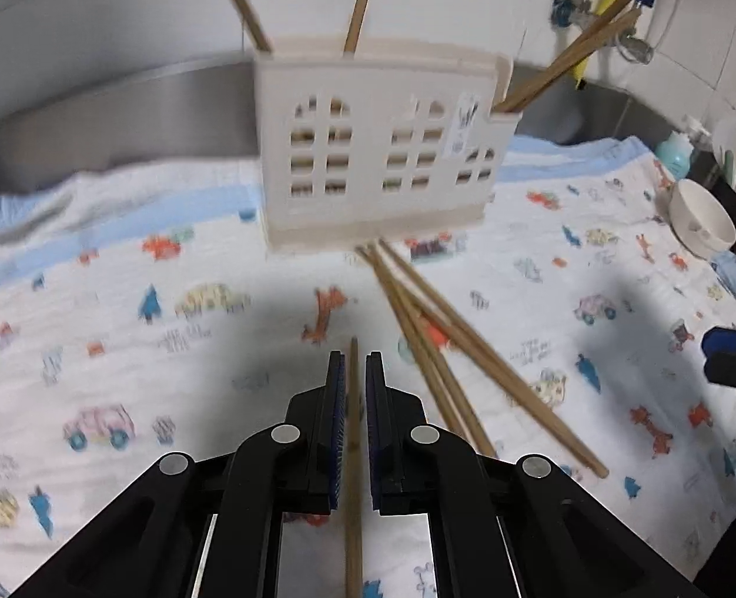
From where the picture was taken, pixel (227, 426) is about 18.0 centimetres away.
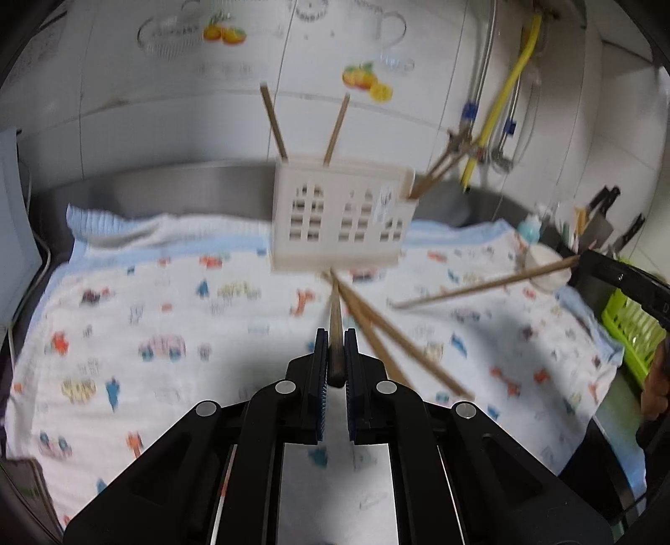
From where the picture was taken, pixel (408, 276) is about 38.0 centimetres away.
